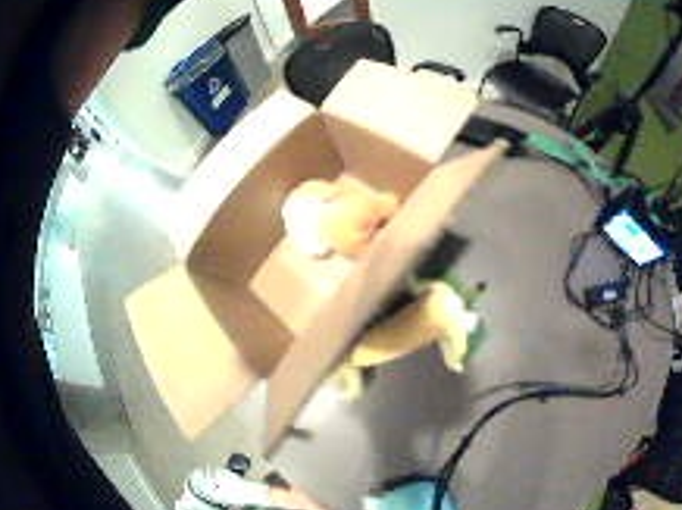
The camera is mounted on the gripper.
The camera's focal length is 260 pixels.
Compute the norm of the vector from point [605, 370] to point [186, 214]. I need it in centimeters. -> 63.8 centimeters
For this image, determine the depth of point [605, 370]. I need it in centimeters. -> 23.1 centimeters
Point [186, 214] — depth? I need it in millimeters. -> 256 millimeters
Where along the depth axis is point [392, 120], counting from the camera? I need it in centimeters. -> 22.5 centimeters
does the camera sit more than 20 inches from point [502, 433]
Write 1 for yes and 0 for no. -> 0
